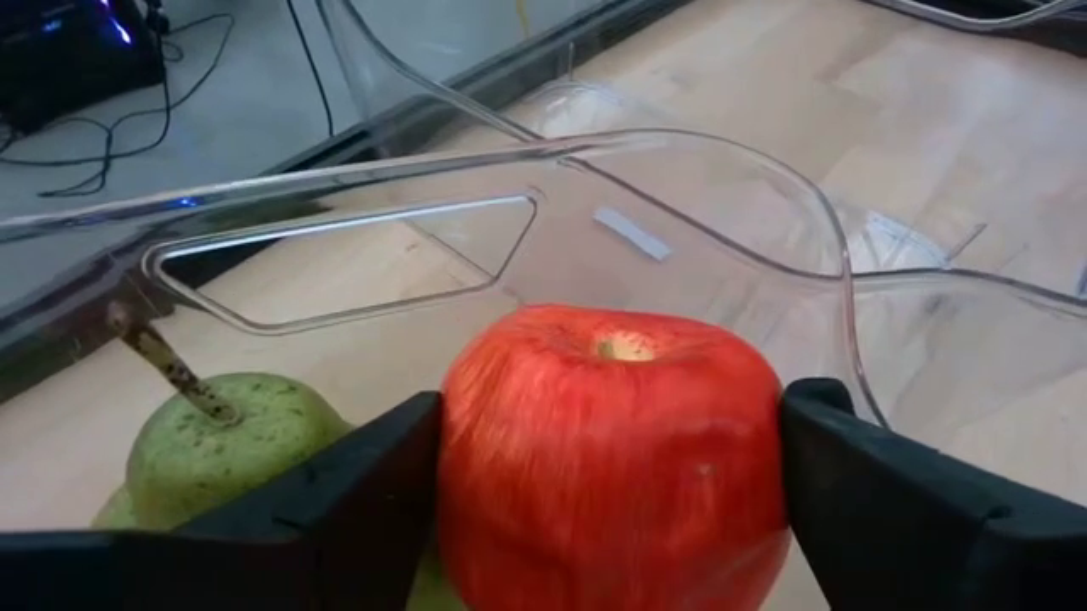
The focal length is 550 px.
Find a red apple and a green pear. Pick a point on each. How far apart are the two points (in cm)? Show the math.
Red apple: at (612, 448), depth ≈ 8.2 cm
Green pear: at (213, 443), depth ≈ 8.8 cm
Offset in the image plane ≈ 6.4 cm
Depth offset = 8.8 − 8.2 = 0.6 cm
Distance = √(offset in the image plane² + depth offset²) = √(6.4² + 0.6²) = 6.4 cm
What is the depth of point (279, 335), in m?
0.21
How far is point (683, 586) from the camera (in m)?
0.08
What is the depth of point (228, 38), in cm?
204.1
